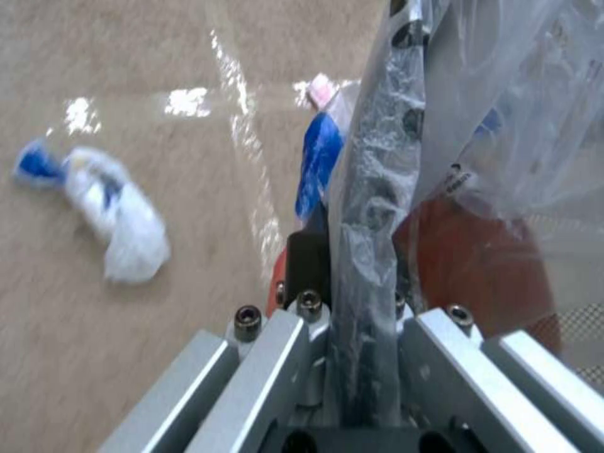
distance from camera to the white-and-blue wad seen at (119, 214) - 35.8 centimetres
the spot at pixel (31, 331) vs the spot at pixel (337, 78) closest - the spot at pixel (31, 331)
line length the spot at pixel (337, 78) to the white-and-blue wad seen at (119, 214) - 42.5 centimetres
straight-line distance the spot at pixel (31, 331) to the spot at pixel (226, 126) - 31.2 centimetres
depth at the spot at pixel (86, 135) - 41.3 centimetres
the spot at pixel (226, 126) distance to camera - 48.9 centimetres
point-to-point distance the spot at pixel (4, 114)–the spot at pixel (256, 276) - 36.0 centimetres
